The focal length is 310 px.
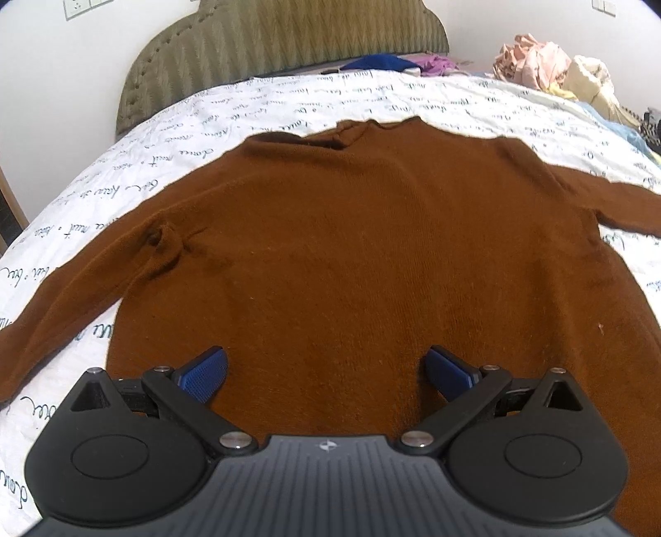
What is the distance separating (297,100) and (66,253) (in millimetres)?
447

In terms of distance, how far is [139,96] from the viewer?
29.49 inches

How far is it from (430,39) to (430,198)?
81.94 inches

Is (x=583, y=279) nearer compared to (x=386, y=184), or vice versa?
(x=583, y=279)

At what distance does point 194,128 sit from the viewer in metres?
0.420

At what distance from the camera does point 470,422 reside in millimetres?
66

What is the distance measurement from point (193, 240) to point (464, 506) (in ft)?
0.766

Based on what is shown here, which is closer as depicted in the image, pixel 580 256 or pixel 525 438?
pixel 525 438

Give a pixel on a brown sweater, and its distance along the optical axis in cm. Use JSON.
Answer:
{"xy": [351, 256], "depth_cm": 20.4}

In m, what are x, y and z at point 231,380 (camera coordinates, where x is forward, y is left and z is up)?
(0.144, 0.048, -0.053)

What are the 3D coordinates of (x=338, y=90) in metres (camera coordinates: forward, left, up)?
(0.530, -0.022, 0.362)

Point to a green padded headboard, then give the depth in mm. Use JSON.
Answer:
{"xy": [281, 46], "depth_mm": 988}

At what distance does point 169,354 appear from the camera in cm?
15.6

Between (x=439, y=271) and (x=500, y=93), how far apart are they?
0.621 m

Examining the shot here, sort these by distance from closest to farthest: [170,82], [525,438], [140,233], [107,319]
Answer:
[525,438] → [107,319] → [140,233] → [170,82]

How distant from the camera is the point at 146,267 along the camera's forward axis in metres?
0.196

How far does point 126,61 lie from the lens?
0.668 meters

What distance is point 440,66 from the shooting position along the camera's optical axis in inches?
35.36

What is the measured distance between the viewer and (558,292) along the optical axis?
16.4cm
